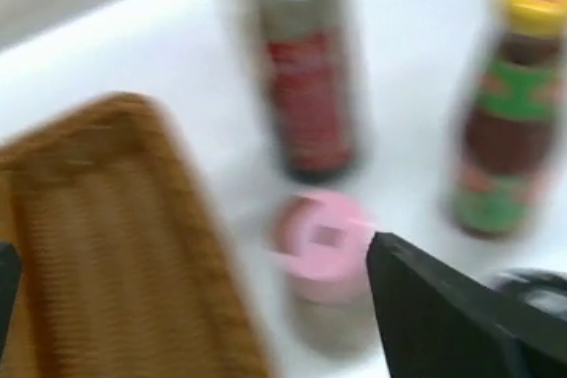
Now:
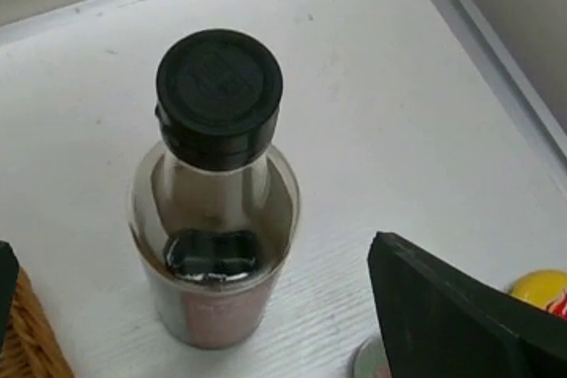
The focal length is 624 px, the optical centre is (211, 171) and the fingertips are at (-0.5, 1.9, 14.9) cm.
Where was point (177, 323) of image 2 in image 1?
[281, 150]
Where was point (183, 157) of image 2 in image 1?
out of view
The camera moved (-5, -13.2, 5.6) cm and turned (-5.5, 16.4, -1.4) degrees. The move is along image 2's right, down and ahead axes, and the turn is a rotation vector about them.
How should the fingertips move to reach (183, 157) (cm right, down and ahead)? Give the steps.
Match in image 1: out of view, so can't triangulate
Depth by eye: about 16.0 cm
Right of the camera = (x - centre x) * depth / focal length = (183 - 211) * 16.0 / 624 = -0.7 cm
Down from the camera = (y - centre y) * depth / focal length = (157 - 171) * 16.0 / 624 = -0.4 cm
Offset = (right, down, depth) - fingertips = (-0.7, -0.4, 16.0) - (-0.5, 1.9, 14.9) = (-0.2, -2.3, 1.1) cm
Would closing now pinch that exact spot? no
